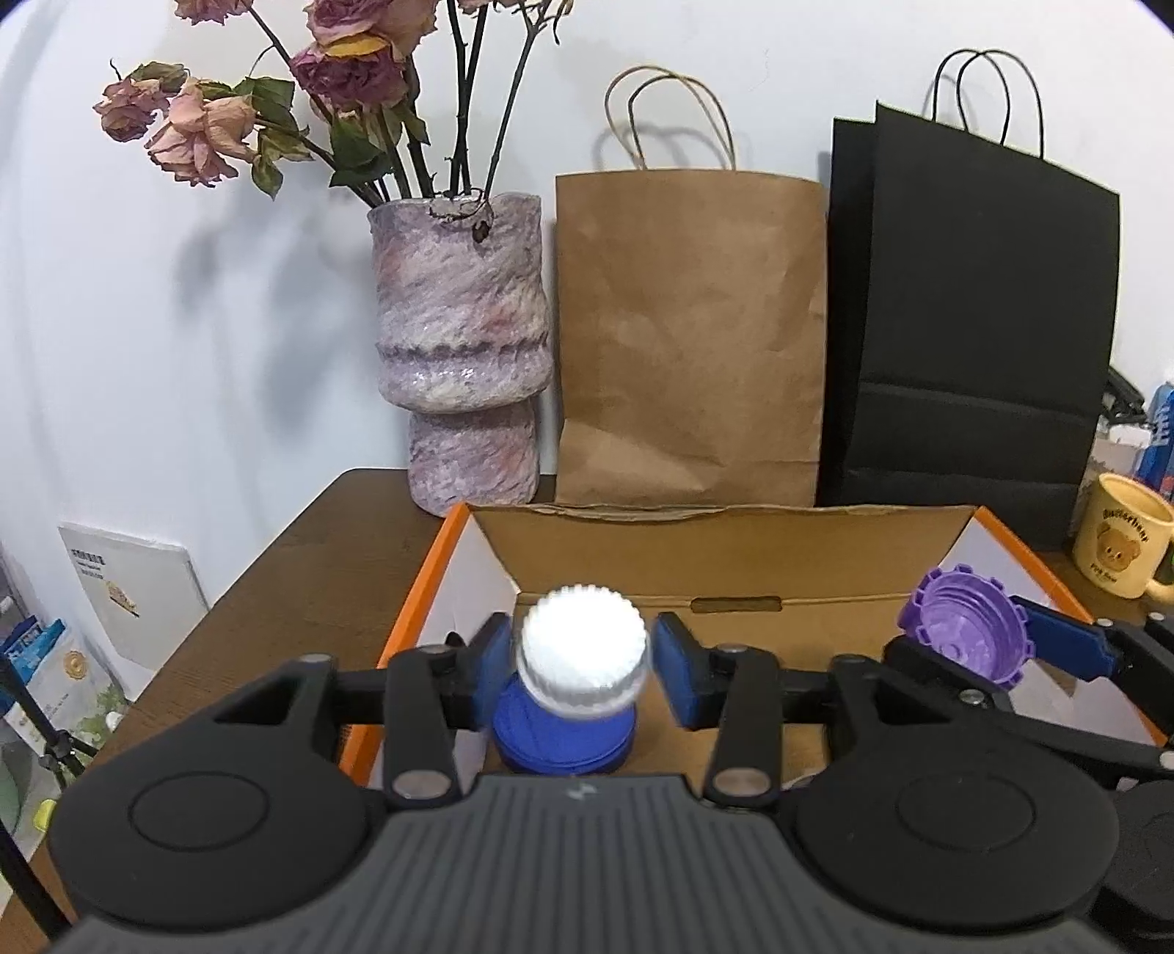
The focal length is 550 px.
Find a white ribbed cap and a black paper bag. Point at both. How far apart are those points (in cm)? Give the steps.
White ribbed cap: pixel (585, 641), depth ≈ 14.0 cm
Black paper bag: pixel (972, 256), depth ≈ 28.4 cm
Gap in the image plane ≈ 33.6 cm
Depth gap = 28.4 − 14.0 = 14.4 cm
Straight-line distance = √(gap in the image plane² + depth gap²) = √(33.6² + 14.4²) = 36.6 cm
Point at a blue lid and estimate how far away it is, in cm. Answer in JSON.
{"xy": [540, 743], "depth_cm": 21.7}
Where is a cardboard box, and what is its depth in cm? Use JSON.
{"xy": [808, 588], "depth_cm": 31.8}
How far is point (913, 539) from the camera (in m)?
0.299
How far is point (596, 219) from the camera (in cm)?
37.1
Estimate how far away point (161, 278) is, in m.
0.458
